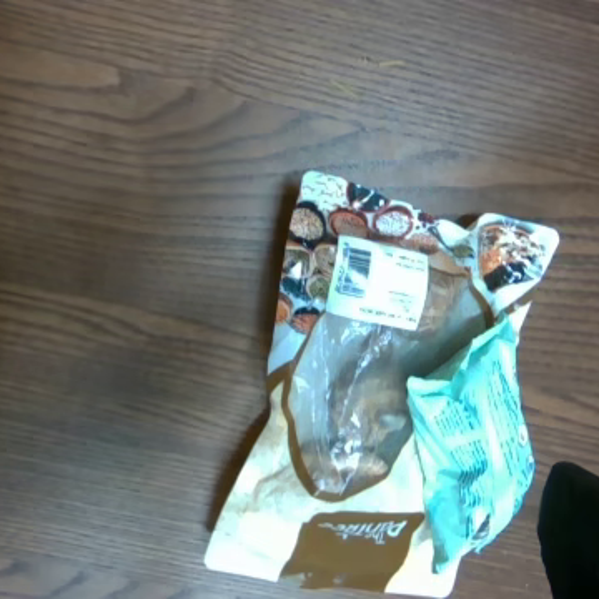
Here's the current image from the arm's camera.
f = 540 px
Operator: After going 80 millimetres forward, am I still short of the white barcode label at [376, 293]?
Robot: yes
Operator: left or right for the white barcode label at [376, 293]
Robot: right
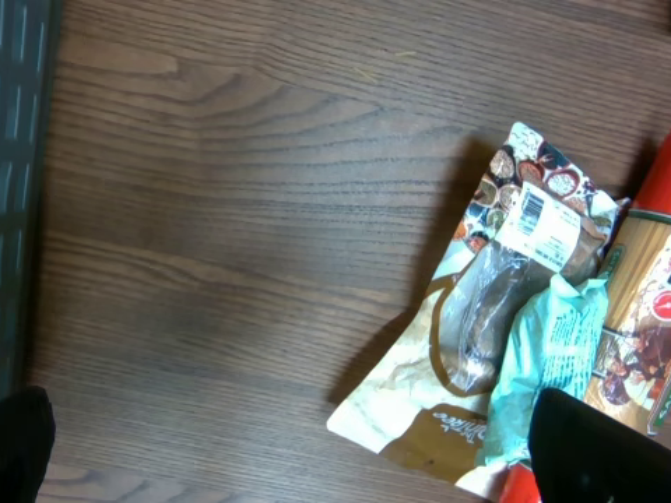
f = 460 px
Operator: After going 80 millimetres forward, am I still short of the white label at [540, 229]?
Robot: yes
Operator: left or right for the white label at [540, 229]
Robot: right
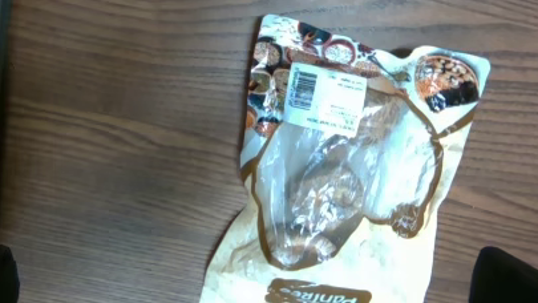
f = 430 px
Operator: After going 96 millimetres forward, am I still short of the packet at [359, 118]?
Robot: yes
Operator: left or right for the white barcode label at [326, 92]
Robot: right
